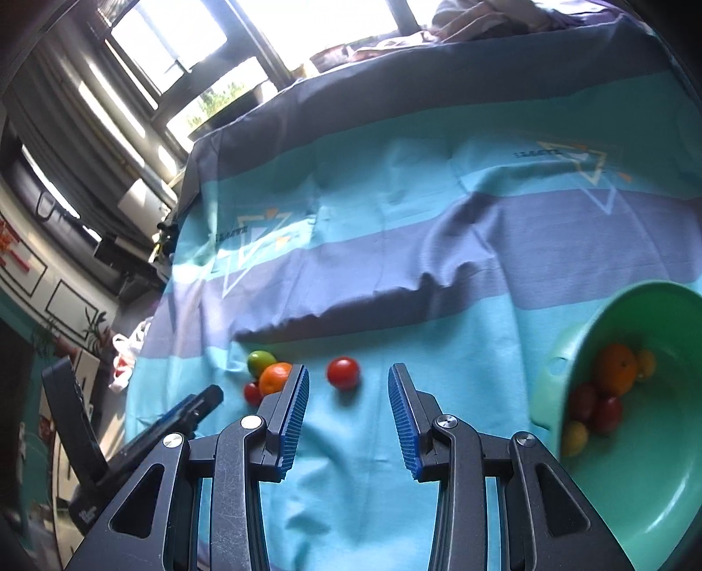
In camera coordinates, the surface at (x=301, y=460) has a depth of 9in.
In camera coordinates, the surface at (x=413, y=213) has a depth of 13in.
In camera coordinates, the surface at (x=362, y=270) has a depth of 12in.
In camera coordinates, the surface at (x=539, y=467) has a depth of 2in.
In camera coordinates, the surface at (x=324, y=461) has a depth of 8in.
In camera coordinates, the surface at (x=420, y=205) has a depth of 14in.
